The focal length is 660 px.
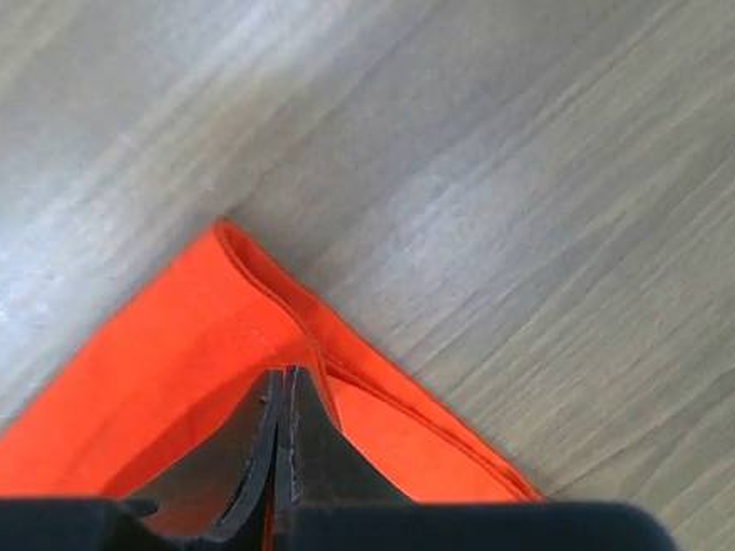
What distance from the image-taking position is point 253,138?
19.4 centimetres

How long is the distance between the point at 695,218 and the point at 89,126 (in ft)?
0.63

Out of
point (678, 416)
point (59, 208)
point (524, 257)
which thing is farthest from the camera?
point (678, 416)

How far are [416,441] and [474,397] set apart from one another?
0.082 feet

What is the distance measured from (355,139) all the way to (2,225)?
0.354ft

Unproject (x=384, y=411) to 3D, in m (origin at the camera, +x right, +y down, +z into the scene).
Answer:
(0.005, 0.044, 0.217)

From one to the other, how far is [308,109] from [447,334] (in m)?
0.08

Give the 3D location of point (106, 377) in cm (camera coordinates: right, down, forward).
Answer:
(-8.3, 3.2, 20.2)

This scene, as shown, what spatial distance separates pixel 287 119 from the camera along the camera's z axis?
0.636 ft

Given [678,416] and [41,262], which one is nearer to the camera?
[41,262]

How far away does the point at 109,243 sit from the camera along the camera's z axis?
0.19 m

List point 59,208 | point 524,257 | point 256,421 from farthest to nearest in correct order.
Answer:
point 524,257
point 59,208
point 256,421

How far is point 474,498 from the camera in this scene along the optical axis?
0.23m

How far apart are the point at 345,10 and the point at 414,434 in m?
0.13

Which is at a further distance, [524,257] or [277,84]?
[524,257]

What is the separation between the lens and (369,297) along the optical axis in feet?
0.69

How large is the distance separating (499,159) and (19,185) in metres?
0.14

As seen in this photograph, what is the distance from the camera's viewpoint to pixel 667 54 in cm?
20.8

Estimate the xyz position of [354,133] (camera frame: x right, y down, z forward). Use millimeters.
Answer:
(-4, -42, 198)

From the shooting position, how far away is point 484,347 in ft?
0.73

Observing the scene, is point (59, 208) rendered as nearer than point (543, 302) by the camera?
Yes

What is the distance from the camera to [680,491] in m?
0.25

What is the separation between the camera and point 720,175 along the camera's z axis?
0.727ft
